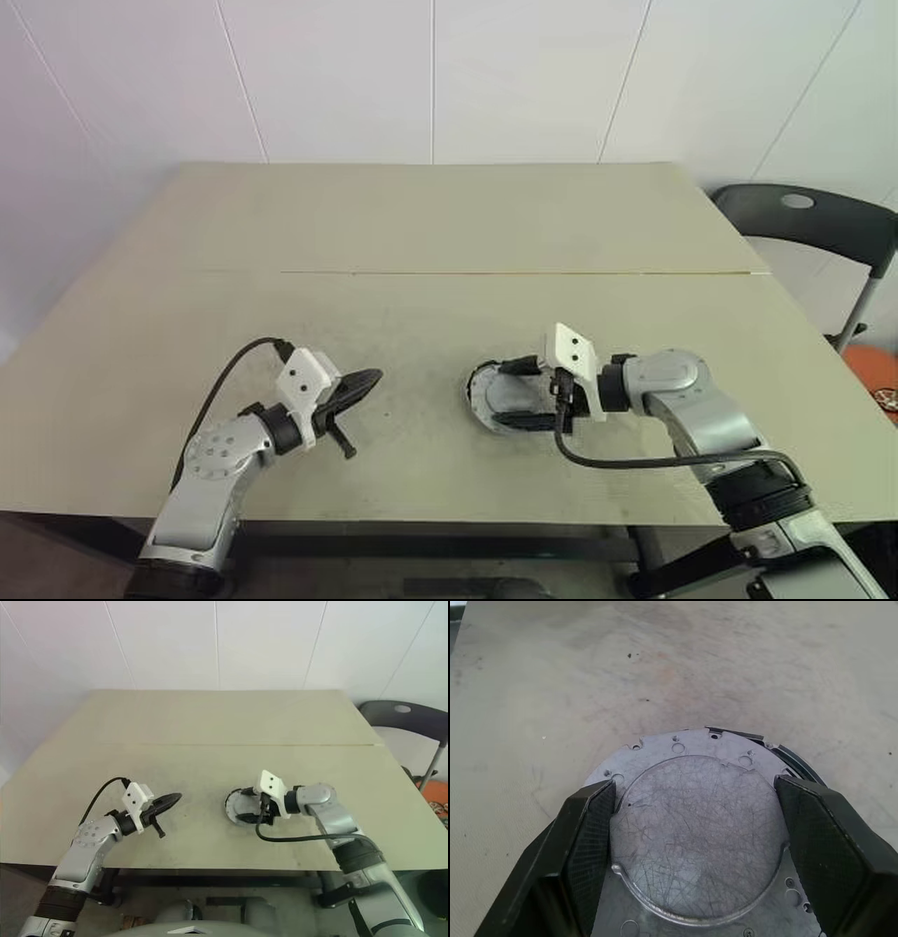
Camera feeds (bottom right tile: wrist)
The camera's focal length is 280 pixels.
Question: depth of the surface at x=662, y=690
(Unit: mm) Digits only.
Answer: 178

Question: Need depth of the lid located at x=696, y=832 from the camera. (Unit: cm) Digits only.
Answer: 9.2

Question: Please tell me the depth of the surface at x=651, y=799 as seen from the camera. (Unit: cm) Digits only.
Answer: 10.0

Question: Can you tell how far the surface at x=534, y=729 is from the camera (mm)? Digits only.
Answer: 155

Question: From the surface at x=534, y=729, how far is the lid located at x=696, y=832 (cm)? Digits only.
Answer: 11.4

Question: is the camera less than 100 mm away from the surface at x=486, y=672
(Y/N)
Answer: N

